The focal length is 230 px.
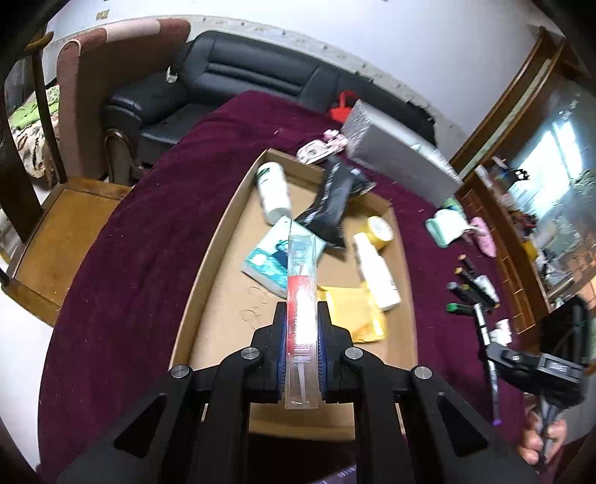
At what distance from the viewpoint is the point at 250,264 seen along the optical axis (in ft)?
0.625

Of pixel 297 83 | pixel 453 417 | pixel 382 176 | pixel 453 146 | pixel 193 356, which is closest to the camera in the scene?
pixel 453 417

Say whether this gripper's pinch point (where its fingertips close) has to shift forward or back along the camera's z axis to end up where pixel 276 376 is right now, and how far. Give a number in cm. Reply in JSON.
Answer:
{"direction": "back", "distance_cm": 6.0}

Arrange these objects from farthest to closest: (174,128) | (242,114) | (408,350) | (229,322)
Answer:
(174,128) → (242,114) → (408,350) → (229,322)

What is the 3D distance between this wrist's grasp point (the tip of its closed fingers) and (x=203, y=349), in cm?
8.5

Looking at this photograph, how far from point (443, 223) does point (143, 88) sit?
4.474 ft

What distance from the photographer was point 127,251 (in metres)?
0.159

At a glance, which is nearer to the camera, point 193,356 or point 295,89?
point 193,356

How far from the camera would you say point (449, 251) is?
1.352 ft

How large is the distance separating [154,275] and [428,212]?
20.71 inches

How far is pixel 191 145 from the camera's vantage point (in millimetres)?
264

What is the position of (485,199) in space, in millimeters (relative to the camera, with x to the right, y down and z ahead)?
(1138, -318, 1020)

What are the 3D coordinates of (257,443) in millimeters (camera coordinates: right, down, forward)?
(-32, 144, 125)

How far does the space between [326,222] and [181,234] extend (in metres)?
0.147

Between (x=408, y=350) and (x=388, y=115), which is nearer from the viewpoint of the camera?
(x=408, y=350)

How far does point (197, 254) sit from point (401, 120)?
5.098ft

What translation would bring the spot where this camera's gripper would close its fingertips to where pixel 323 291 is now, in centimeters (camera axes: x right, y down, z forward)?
(2.1, -0.1, 6.1)

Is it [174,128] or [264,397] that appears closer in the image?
[264,397]

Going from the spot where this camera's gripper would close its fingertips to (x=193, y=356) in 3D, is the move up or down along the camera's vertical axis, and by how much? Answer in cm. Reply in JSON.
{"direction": "down", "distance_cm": 4.3}

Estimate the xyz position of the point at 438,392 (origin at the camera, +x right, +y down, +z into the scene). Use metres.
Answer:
(0.045, 0.045, 0.052)

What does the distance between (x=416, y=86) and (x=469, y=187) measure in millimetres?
816

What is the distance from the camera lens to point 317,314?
4.15 inches

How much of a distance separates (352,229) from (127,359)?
0.291 m

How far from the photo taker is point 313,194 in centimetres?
31.0

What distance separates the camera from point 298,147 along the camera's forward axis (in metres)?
0.370

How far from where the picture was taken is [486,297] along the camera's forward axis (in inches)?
13.97

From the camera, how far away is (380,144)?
15.62 inches
